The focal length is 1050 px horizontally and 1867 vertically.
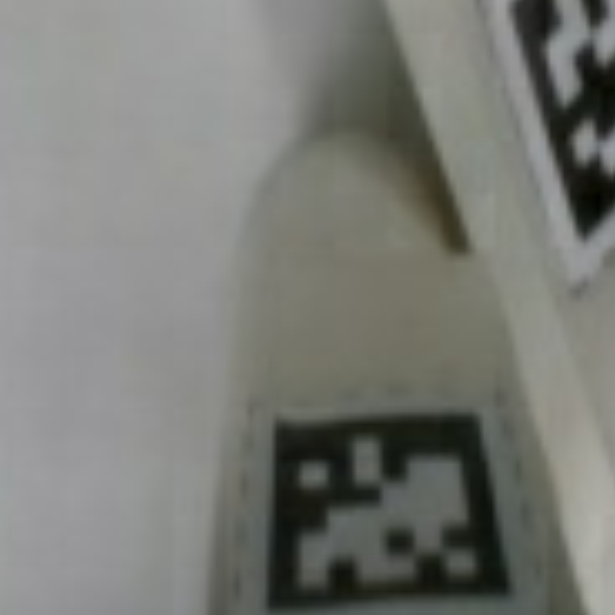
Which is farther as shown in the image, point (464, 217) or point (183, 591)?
point (183, 591)

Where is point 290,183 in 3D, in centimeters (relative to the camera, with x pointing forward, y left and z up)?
(14.3, 0.2, 0.9)

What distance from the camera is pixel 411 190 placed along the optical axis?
13.9 centimetres

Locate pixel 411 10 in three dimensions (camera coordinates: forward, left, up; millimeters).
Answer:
(120, -12, 19)

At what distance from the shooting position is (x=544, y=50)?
0.402 feet

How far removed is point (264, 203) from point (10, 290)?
3.7 cm

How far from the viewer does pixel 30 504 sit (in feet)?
0.516

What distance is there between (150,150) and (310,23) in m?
0.024

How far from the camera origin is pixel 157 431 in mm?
156

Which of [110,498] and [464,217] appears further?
[110,498]

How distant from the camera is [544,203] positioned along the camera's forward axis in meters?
0.127

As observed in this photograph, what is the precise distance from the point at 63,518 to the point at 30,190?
29mm

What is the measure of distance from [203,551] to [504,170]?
0.061 meters

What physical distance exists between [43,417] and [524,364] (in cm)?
7.0

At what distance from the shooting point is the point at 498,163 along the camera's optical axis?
4.90 inches

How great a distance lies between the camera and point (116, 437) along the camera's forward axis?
0.512 feet

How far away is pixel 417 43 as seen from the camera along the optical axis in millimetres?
120

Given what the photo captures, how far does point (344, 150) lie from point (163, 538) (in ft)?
0.146

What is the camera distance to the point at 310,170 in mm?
142

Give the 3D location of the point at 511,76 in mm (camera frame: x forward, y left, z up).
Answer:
(123, -24, 15)
